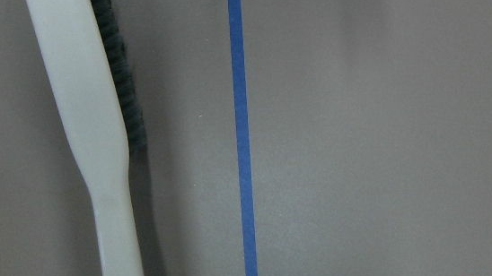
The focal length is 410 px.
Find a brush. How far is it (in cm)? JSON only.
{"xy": [81, 42], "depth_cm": 27.3}
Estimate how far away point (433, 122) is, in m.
0.342
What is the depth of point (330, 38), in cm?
32.9
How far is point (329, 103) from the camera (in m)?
0.334
